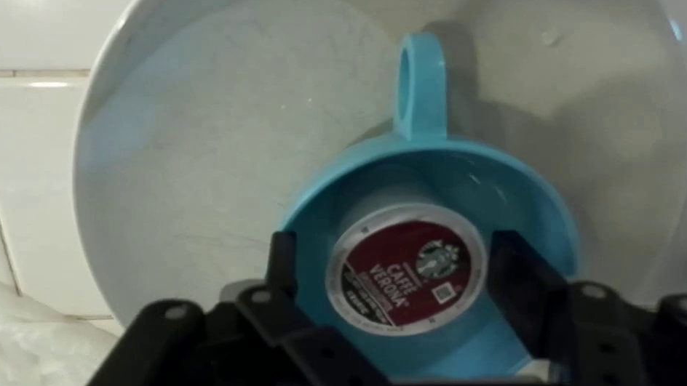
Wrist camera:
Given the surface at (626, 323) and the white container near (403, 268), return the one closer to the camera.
surface at (626, 323)
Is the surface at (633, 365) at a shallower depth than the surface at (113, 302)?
Yes.
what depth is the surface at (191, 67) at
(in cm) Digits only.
17.5
